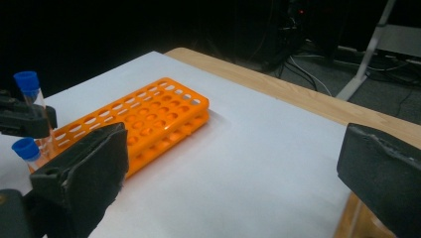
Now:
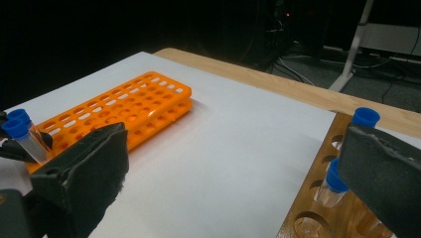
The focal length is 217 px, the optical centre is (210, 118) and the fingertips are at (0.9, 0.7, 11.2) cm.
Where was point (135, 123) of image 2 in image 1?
[150, 137]
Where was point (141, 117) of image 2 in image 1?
[156, 131]
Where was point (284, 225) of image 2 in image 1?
out of view
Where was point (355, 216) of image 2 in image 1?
out of view
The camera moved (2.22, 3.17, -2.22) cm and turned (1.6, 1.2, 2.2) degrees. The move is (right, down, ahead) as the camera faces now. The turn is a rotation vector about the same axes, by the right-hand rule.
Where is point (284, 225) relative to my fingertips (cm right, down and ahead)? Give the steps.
Match in image 1: out of view, so can't triangulate
Depth by eye ≈ 14.4 cm
Right of the camera = (x − centre x) × depth ÷ focal length = (284 − 210) × 14.4 ÷ 217 = 4.9 cm
Down from the camera = (y − centre y) × depth ÷ focal length = (225 − 118) × 14.4 ÷ 217 = 7.1 cm
Offset = (right, down, depth) − fingertips = (4.9, 7.1, 14.4) − (0.9, 0.7, 11.2) = (4.0, 6.4, 3.2) cm
Would the fingertips close on that exact spot? no
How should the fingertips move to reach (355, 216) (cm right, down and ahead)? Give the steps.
Match in image 1: out of view, so can't triangulate
Depth by eye ≈ 14.3 cm
Right of the camera ≈ 9.7 cm
Down from the camera ≈ 6.6 cm
Offset = (right, down, depth) − fingertips = (9.7, 6.6, 14.3) − (0.9, 0.7, 11.2) = (8.8, 5.9, 3.1) cm
Would the fingertips close on that exact spot? no
